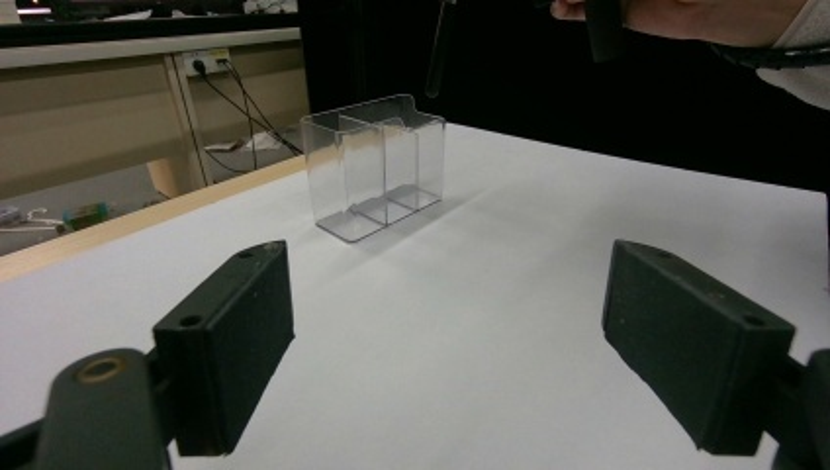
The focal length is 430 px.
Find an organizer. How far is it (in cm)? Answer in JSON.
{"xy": [372, 141], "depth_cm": 34.6}
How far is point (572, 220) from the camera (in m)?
0.414
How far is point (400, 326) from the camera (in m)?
0.286
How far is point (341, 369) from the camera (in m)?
0.254
